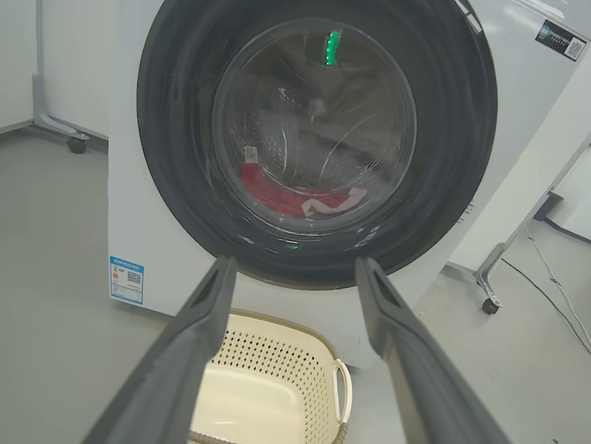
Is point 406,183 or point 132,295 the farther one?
point 132,295

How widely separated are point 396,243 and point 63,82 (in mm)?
1197

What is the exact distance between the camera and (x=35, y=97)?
1.01 m

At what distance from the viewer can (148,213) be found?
493 mm

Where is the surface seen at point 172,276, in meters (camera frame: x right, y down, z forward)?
(-0.223, 0.101, 0.548)

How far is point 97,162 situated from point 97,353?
80.8 centimetres

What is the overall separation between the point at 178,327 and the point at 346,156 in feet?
1.46

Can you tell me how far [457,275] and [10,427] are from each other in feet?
4.64

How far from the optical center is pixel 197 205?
0.45 m

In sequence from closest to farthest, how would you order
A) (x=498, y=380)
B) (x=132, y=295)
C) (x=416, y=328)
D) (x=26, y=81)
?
(x=416, y=328), (x=132, y=295), (x=498, y=380), (x=26, y=81)

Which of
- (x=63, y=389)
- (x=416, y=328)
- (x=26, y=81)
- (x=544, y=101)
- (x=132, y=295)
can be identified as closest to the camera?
(x=416, y=328)

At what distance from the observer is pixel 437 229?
42.4cm

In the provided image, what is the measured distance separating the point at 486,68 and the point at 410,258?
0.26 metres

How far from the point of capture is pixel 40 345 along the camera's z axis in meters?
0.50

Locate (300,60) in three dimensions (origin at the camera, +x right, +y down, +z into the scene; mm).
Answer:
(8, -222, 421)

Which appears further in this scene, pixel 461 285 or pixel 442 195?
pixel 461 285

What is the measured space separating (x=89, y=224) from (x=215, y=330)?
88.8 centimetres

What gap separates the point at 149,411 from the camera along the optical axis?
0.06 meters

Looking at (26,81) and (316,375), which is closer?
(316,375)

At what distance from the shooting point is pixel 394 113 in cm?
41.9

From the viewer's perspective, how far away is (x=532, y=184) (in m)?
0.98

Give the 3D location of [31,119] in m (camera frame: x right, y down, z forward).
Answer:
(-0.912, -0.355, 1.035)

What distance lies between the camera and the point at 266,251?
47.1 centimetres
